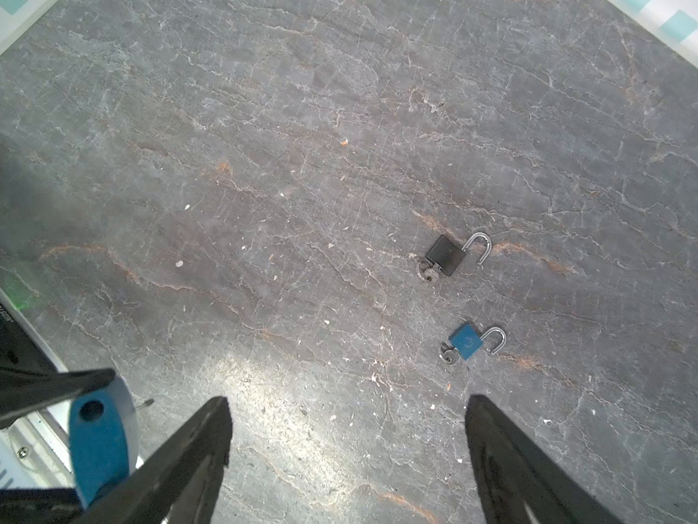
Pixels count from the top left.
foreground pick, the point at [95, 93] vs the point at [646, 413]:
the point at [646, 413]
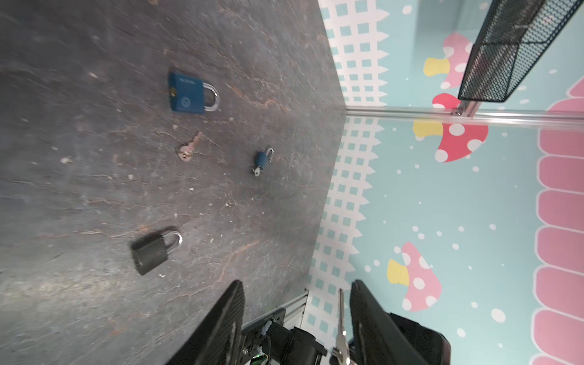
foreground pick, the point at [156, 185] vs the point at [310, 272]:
the point at [156, 185]
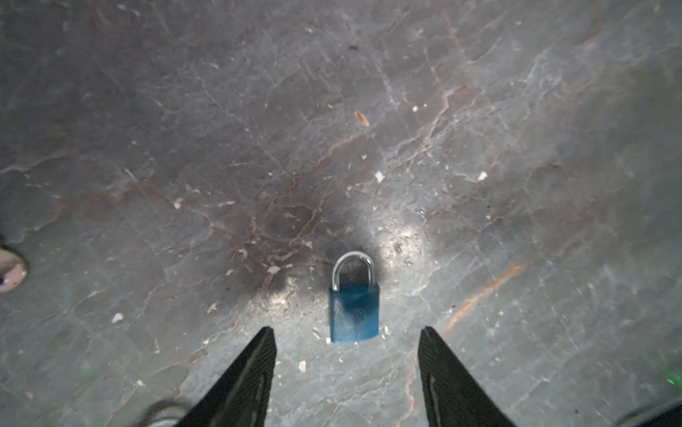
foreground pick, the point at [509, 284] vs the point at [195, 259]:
the point at [195, 259]
